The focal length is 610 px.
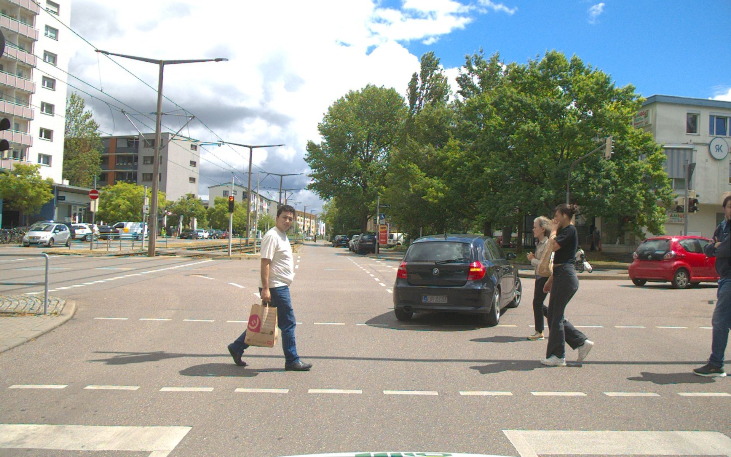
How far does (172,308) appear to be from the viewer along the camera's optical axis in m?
11.2

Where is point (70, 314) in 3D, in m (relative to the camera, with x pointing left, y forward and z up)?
(4.81, 9.83, -1.37)

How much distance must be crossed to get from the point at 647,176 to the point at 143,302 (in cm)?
3209

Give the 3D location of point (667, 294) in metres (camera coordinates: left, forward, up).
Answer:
(-7.33, 15.19, -1.64)

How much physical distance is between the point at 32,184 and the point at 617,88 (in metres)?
42.1

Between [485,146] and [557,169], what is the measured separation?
491 cm

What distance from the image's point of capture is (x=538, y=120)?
36752mm

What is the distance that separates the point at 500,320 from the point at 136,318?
5.82m

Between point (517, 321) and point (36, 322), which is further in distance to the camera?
point (517, 321)

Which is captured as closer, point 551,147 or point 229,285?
point 229,285

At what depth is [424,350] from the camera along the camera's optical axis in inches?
309

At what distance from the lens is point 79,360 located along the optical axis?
22.7 ft

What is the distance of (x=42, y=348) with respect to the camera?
297 inches

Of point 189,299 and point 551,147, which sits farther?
point 551,147

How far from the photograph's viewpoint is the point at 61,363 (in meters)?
6.70

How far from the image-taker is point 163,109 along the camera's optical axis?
31495mm

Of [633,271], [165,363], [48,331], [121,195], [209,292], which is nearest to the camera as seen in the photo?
[165,363]

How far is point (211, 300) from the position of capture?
12568 millimetres

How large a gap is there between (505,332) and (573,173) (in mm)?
25617

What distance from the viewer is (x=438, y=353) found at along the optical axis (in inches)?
301

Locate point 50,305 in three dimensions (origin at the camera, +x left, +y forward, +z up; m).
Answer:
(5.03, 9.61, -1.20)

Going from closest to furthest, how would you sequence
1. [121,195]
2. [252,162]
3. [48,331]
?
[48,331] → [252,162] → [121,195]

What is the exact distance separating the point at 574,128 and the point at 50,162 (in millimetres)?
59841
